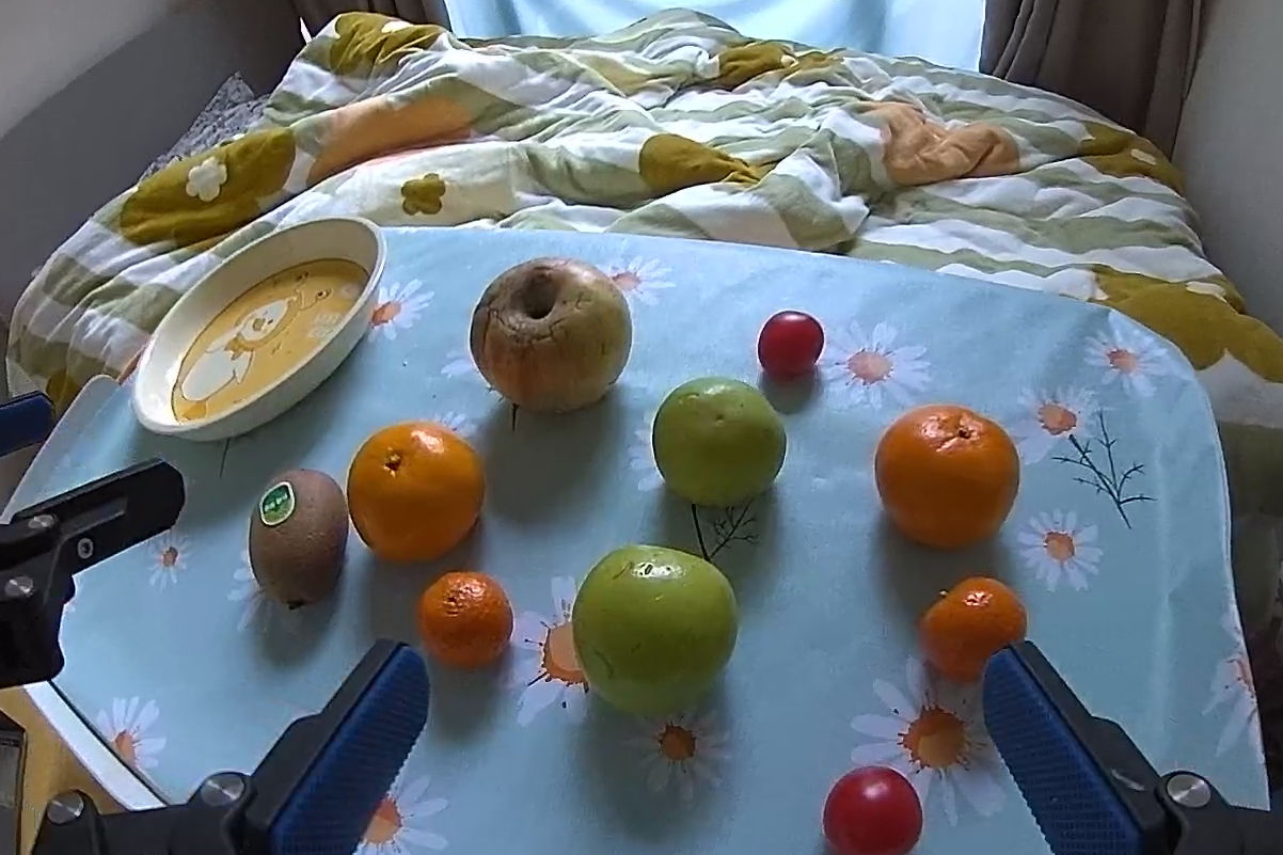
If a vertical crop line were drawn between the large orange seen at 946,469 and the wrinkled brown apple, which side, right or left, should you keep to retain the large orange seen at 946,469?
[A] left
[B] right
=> B
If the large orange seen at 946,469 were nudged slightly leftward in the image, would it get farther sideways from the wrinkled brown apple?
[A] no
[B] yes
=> A
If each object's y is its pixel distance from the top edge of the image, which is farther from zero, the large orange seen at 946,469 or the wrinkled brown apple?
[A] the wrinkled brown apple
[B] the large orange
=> B
